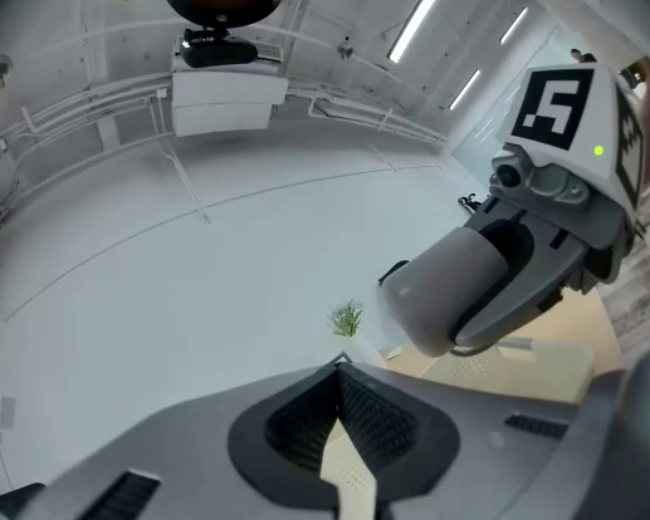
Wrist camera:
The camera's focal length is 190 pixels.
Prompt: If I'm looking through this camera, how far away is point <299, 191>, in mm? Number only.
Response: 1598

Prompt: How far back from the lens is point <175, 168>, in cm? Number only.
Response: 125.5

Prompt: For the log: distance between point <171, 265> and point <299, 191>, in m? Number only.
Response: 1.130

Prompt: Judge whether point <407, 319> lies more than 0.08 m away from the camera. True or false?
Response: True

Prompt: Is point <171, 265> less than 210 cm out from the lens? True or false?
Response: True

